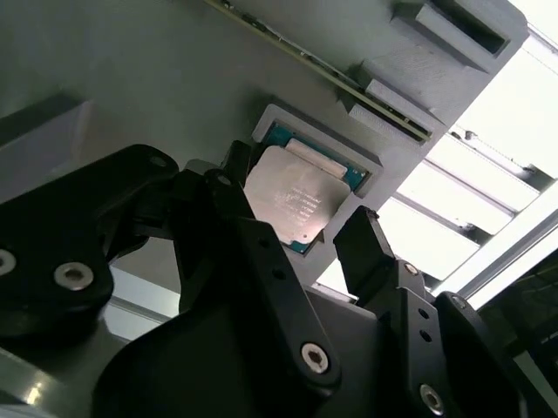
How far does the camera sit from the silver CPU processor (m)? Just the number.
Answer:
0.149
